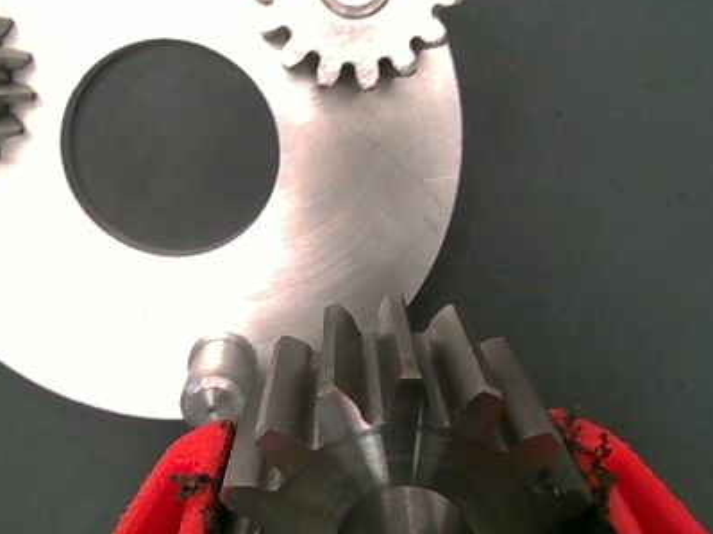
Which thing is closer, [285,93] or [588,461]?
[588,461]

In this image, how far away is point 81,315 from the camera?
166 mm

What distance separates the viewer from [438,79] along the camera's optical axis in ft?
0.52

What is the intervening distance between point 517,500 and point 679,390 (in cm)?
13.9

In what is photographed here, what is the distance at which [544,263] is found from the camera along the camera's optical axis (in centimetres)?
18.0

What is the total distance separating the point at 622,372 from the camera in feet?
0.63

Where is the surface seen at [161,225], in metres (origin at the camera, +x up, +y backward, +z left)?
(0.010, -0.166, 0.048)

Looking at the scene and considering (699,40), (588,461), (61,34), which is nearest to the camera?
(588,461)

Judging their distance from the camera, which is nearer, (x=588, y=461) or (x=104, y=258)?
(x=588, y=461)

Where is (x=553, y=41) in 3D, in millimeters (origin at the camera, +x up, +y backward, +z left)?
(54, -165, -47)

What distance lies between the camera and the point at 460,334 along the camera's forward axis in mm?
86

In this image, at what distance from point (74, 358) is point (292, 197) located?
0.07 meters

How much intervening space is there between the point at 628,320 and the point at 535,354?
0.088 ft

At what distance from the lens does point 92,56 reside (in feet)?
0.49

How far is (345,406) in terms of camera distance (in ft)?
0.24

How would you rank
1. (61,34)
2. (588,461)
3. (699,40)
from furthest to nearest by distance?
1. (699,40)
2. (61,34)
3. (588,461)

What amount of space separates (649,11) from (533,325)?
0.272 feet

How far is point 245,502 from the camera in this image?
7.6cm

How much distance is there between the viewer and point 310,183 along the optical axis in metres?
0.16

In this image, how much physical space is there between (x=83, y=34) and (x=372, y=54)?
67 mm

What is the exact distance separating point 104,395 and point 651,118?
154mm

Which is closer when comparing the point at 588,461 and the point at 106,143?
the point at 588,461

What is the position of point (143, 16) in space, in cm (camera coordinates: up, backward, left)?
(5.5, -14.9, 4.7)
